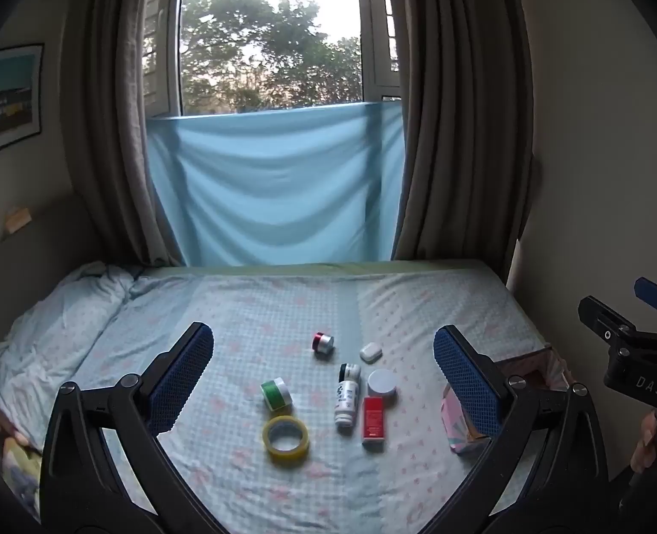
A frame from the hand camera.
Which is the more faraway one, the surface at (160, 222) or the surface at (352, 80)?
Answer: The surface at (160, 222)
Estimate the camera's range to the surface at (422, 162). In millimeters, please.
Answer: 849 millimetres
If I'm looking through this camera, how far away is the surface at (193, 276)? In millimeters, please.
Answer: 989 millimetres
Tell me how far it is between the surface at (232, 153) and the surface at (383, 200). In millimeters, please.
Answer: 712 millimetres
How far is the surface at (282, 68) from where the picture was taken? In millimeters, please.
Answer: 867 millimetres
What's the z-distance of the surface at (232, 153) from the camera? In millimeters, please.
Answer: 1020 millimetres
